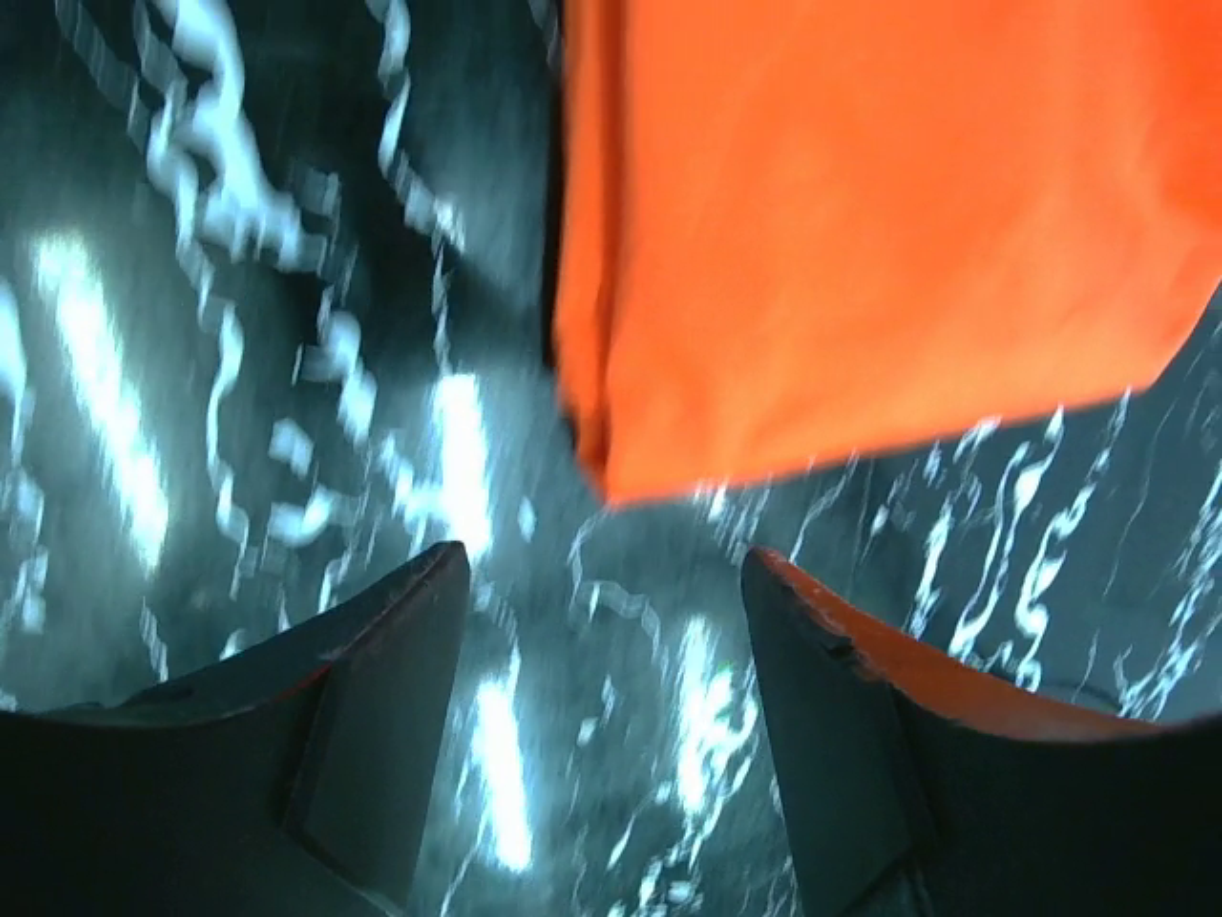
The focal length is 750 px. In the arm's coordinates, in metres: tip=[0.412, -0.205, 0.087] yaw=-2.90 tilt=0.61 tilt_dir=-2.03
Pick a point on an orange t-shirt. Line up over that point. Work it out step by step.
Orange t-shirt: pixel (871, 224)
Where the gripper would land: (500, 436)
Offset right in the image ≈ 0.091 m
Offset up in the image ≈ 0.059 m
Image right, in the arm's axes = (cos(yaw), sin(yaw)) = (cos(-2.90), sin(-2.90)) = (-0.971, -0.239)
Image up, in the arm's axes = (-sin(yaw), cos(yaw)) = (0.239, -0.971)
Move = offset right * image right + offset up * image up = 0.091 * (-0.971, -0.239) + 0.059 * (0.239, -0.971) = (-0.074, -0.079) m
Goal = tip + move = (0.412, -0.205) + (-0.074, -0.079) = (0.338, -0.284) m
Length of the move = sqrt((-0.074)^2 + (-0.079)^2) = 0.108 m
Already lined up (within 0.02 m)? 0.108 >= 0.02, so no
